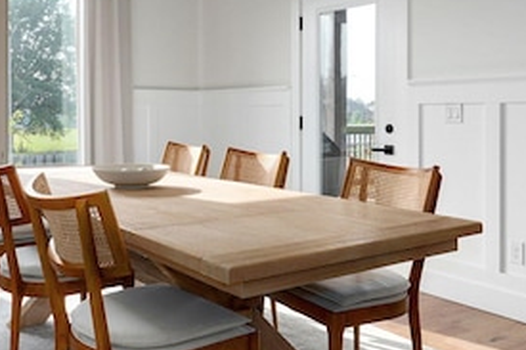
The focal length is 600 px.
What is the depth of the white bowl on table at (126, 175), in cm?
259.8
